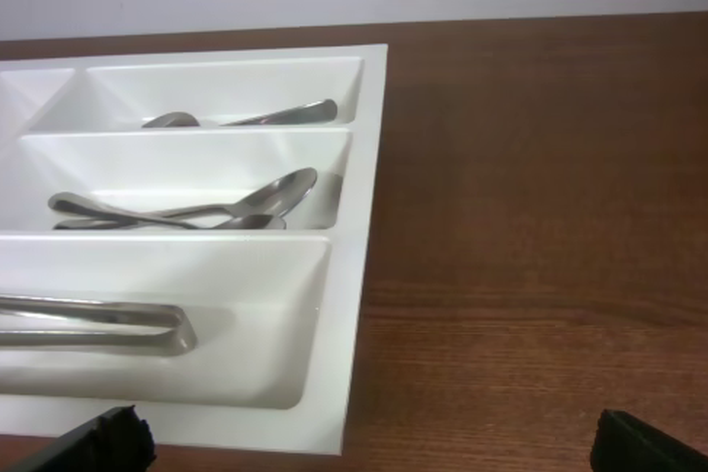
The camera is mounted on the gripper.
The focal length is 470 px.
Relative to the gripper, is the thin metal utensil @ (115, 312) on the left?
yes
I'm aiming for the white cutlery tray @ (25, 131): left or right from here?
left
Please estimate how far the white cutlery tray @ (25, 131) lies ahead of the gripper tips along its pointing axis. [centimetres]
about 27.7 centimetres
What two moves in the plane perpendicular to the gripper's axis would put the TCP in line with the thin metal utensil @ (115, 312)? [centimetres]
13.8 centimetres to the left and 6.2 centimetres down
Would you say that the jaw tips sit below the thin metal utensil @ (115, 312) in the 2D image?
yes
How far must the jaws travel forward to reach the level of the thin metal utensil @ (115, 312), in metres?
about 0.149 metres
